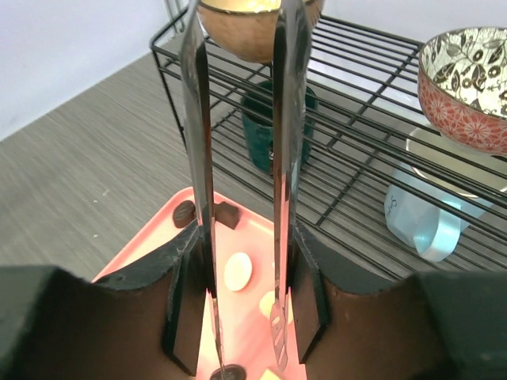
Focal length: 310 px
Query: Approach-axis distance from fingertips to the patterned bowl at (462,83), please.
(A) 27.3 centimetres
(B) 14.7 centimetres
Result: B
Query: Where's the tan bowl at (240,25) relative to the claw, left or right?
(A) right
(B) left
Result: B
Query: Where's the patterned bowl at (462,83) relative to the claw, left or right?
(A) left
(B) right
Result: B
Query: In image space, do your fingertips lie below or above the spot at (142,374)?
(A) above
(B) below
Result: A
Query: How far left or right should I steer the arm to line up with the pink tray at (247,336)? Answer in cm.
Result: 0.4 centimetres to the left.
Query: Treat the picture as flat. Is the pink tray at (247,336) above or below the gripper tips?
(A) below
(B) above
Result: A
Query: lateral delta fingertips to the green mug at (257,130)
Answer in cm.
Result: 0.5 centimetres to the right.
